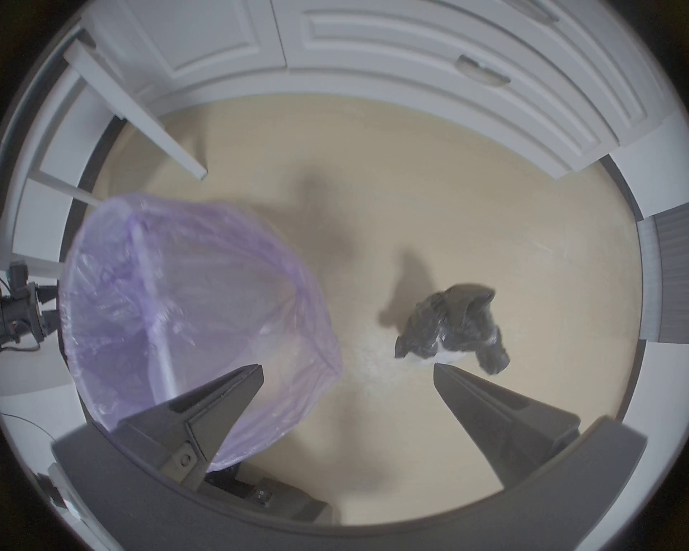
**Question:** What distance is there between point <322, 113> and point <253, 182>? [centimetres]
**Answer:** 23

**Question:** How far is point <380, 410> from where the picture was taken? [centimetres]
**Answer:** 29

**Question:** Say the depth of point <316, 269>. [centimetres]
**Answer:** 31

